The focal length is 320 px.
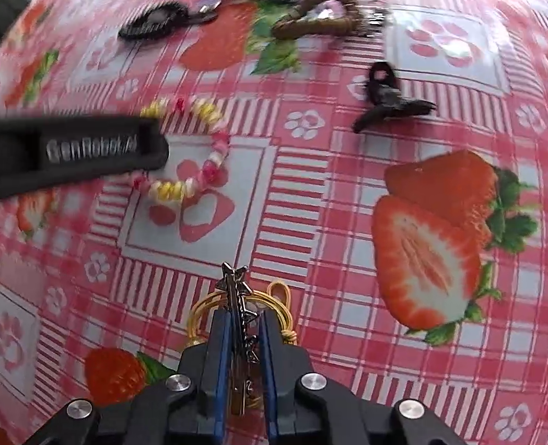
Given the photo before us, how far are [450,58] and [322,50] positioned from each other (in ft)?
0.25

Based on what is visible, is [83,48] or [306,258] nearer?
[306,258]

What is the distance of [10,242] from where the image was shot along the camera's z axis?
7.25 inches

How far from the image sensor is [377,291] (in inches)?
4.92

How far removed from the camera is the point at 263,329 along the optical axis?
99mm

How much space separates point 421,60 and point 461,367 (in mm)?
156

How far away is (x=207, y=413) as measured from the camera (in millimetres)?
63

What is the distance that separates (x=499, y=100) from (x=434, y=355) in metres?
0.14

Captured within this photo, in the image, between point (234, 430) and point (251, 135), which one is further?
point (251, 135)

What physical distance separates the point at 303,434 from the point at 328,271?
78 mm

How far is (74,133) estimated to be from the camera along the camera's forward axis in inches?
2.60

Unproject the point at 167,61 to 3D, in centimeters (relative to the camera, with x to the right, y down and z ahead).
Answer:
(-7.0, -11.2, 19.3)

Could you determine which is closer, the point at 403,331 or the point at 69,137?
the point at 69,137

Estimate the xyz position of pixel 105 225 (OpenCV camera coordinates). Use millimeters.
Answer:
(-94, 1, 164)

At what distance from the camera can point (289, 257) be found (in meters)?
0.14

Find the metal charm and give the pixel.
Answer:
(238, 328)

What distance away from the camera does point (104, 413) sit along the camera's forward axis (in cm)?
5.9

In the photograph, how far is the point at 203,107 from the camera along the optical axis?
166 millimetres
